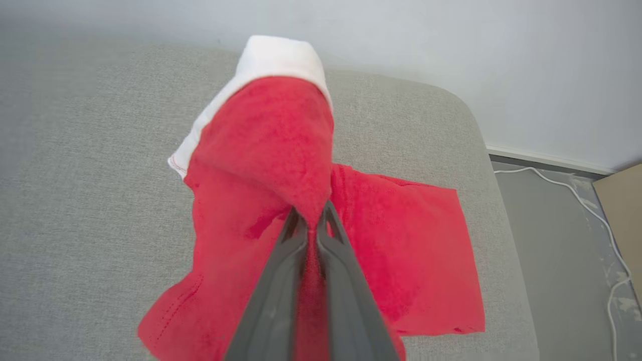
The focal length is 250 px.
Measured from the camera, point (428,58) is 48.0 cm away.
The depth of point (421,330) is 22.1 cm.
In the comparison between point (466,43) and point (480,290), the closer to the camera is point (480,290).
Comparing point (199,88) with point (504,77), the nearer to the camera is point (199,88).
Point (63,43) has a depth from the camera of 30.0 cm.
Taking depth into account, point (480,290) and point (466,43) are 42.9 cm apart.
